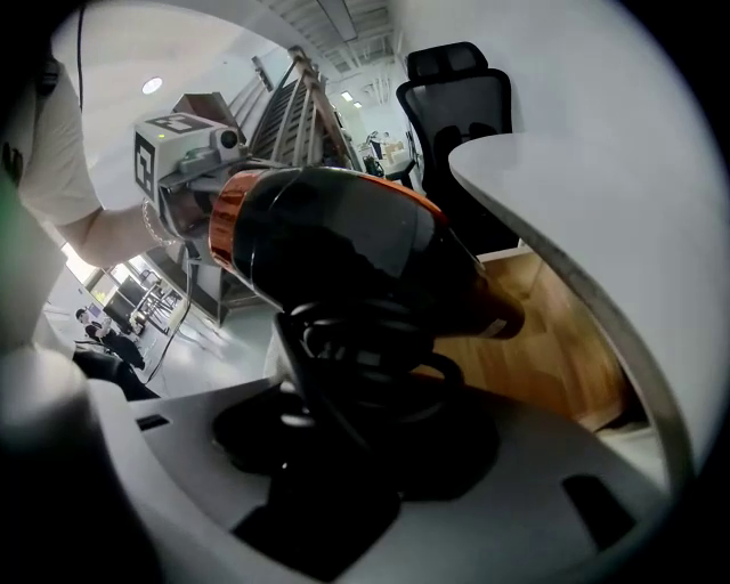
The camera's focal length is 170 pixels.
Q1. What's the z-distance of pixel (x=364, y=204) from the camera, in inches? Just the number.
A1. 3.7

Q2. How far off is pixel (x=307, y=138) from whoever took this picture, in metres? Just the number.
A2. 1.412

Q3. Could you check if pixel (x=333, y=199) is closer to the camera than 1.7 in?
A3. No.

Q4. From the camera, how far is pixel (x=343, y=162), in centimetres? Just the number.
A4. 170.9

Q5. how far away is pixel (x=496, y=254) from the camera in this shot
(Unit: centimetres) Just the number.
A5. 20.6

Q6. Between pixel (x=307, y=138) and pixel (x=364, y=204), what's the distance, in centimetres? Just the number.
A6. 211.2

